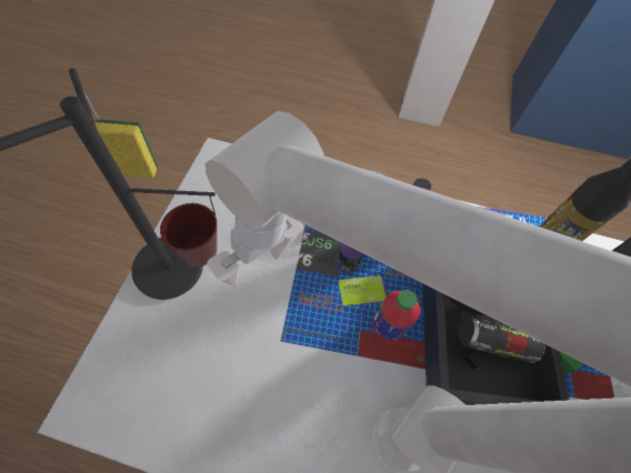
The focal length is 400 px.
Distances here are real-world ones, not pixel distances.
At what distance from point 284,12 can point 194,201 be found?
213.6 centimetres

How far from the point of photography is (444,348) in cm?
65.7

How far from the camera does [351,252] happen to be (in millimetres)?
728

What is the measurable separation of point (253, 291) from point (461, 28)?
4.834ft

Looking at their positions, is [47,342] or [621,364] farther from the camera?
[47,342]

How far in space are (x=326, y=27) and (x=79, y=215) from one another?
1.802 meters

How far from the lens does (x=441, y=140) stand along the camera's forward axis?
6.652ft

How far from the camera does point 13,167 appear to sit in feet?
5.887

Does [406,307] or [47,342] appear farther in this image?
[47,342]

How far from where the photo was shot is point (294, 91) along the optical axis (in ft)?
7.067

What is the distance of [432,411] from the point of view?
476mm

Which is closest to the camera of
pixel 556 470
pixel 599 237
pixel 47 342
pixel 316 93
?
pixel 556 470

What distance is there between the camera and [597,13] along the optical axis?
153.8 centimetres

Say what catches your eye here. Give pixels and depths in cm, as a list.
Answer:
- sponge [128, 147]: 60.9 cm
- can [499, 339]: 65.4 cm
- bottle [396, 315]: 64.7 cm

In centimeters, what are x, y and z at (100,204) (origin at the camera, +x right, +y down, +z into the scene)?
(-94.4, -14.0, 171.8)

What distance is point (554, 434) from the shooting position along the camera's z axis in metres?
0.279

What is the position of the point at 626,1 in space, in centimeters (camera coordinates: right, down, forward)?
(113.2, -85.8, 148.3)

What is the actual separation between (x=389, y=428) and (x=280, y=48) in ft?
7.353
